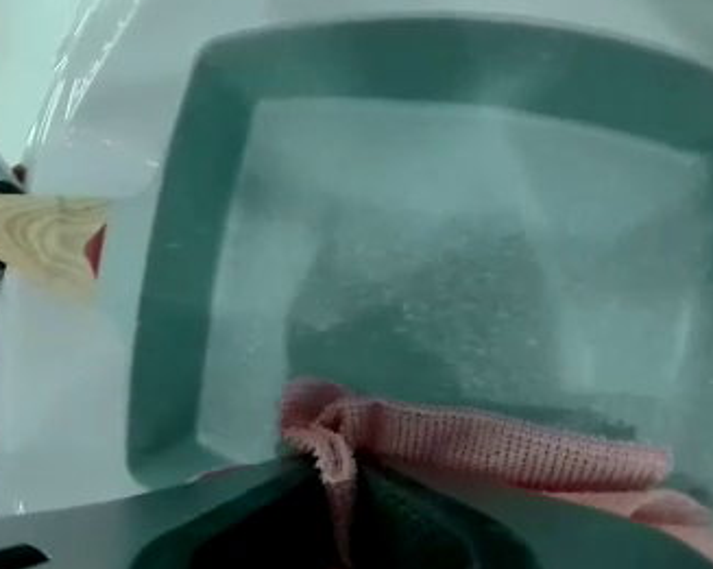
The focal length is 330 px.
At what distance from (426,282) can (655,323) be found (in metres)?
0.078

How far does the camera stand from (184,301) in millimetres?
115

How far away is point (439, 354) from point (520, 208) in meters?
0.054

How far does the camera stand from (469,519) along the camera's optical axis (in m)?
0.060

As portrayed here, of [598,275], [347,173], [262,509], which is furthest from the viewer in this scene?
[347,173]

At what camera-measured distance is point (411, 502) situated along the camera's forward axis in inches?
2.86

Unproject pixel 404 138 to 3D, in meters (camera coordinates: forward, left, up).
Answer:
(0.110, -0.017, 0.052)

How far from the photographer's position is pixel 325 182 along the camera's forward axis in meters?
0.117

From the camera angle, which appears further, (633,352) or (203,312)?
(203,312)

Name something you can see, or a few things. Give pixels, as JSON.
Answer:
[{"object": "pink mesh scrubber", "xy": [506, 448]}]

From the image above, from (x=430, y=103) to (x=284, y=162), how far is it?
5.8cm

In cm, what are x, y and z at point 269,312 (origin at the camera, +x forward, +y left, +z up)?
(12.0, 3.3, -1.1)

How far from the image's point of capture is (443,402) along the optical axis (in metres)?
0.102

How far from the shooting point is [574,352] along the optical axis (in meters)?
0.093

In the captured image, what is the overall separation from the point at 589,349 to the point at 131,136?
239mm

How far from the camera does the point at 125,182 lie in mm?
159

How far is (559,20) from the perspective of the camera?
10.3 cm

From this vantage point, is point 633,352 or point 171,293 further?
point 171,293
